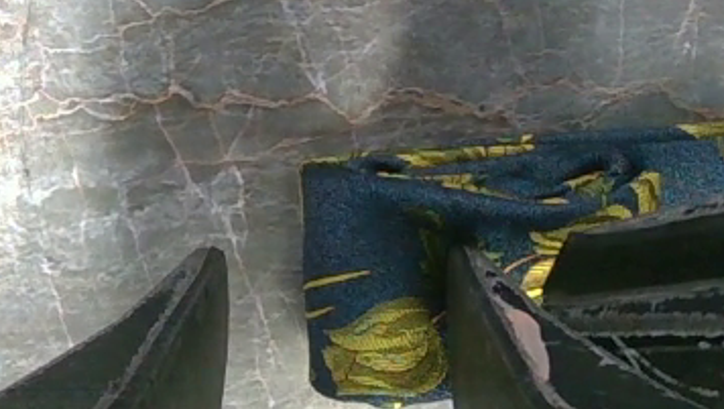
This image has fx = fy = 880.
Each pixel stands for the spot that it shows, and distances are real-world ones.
Work out how far the spot at (106, 310) is from the spot at (519, 401). Use a full sentence. Answer: The direct distance between the spot at (106, 310) and the spot at (519, 401) works out to 9.9 centimetres.
How far is it from the spot at (224, 243) over to the spot at (670, 74)? Use a full sentence. Answer: distance from the spot at (224, 243) to the spot at (670, 74) is roughly 9.4 centimetres
How far away does the spot at (698, 45) sit from the point where this was shot? Use a full sentence. Answer: Seen from the camera, the spot at (698, 45) lies at a depth of 17.5 centimetres.
Estimate how far the spot at (698, 45) lies from the spot at (594, 397) in the physical scene. Use a full sentence. Answer: In the real scene, the spot at (594, 397) and the spot at (698, 45) are separated by 11.0 centimetres, point to point.
